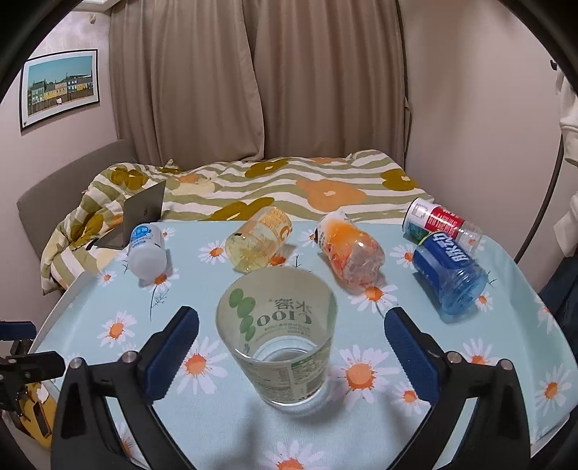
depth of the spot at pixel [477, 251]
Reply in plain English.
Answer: It's roughly 10.9 inches from the lens.
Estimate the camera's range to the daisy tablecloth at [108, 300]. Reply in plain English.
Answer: Approximately 9.7 inches.
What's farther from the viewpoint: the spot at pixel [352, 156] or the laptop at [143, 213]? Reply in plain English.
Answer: The spot at pixel [352, 156], I'd say.
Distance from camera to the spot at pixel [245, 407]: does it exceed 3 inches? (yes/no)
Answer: Yes.
